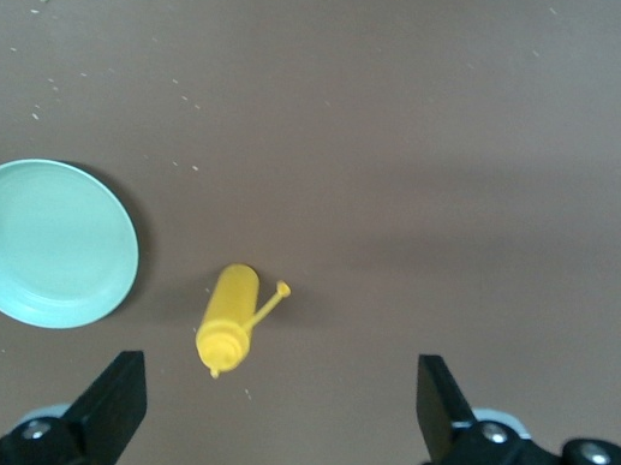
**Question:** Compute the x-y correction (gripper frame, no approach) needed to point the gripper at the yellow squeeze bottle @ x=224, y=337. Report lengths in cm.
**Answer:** Move 6.8 centimetres to the left and 9.2 centimetres down.

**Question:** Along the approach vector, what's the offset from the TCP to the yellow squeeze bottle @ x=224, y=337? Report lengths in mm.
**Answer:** 235 millimetres ahead.

